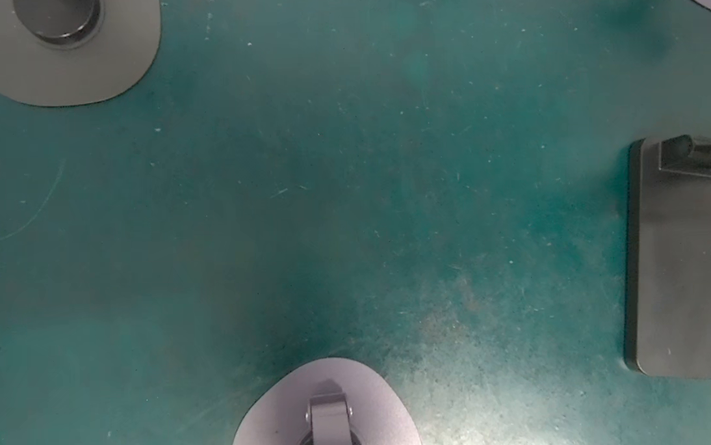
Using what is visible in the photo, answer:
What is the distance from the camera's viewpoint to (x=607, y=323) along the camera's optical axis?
8.52 inches

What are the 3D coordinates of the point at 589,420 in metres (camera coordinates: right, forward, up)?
(0.117, 0.210, -0.093)

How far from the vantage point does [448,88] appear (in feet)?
0.730

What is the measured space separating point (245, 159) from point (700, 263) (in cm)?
23.5

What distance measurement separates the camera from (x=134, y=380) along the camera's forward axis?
0.192m

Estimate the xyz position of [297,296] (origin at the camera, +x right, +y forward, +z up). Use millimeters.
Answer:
(-27, 203, -33)

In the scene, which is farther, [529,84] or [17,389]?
[529,84]

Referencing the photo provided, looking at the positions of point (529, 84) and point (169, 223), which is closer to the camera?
point (169, 223)

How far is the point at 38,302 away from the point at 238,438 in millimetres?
102

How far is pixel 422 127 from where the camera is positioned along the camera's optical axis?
0.219m

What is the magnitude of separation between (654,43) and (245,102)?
0.221m

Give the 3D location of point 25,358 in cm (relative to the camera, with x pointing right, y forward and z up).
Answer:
(-14.0, 18.9, -5.4)

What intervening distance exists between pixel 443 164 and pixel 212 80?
0.116 m

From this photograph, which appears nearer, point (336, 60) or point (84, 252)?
point (84, 252)

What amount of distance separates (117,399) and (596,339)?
0.746 ft

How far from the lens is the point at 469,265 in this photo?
0.699ft

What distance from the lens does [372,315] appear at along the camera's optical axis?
0.674 feet

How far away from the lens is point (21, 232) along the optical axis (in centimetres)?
19.5

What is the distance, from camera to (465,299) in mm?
211

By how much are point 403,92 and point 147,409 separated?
0.180 meters

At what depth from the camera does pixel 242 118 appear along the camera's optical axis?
21.1cm
